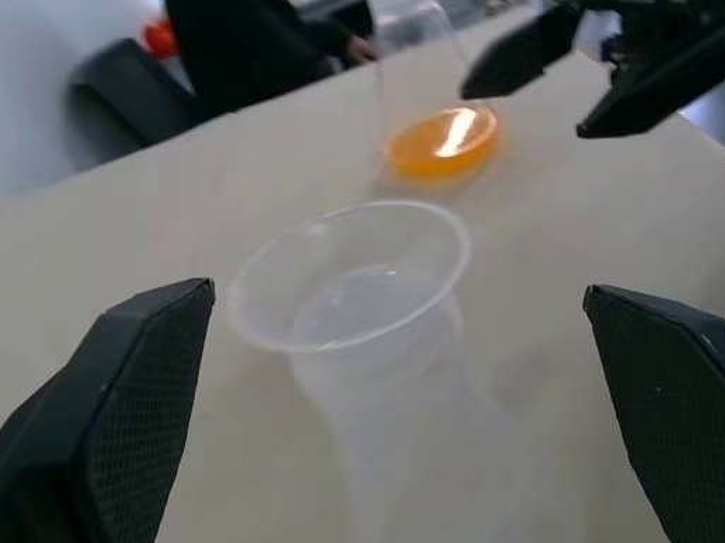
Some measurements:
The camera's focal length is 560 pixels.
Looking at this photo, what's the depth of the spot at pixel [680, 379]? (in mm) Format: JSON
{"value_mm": 73}
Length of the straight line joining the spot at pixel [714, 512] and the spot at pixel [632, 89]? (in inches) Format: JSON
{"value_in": 7.3}
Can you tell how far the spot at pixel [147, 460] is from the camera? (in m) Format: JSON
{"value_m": 0.070}
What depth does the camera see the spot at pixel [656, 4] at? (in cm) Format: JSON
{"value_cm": 22.8}
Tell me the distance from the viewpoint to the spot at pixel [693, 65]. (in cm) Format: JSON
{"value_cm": 20.7}
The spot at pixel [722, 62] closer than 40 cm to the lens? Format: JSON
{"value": true}
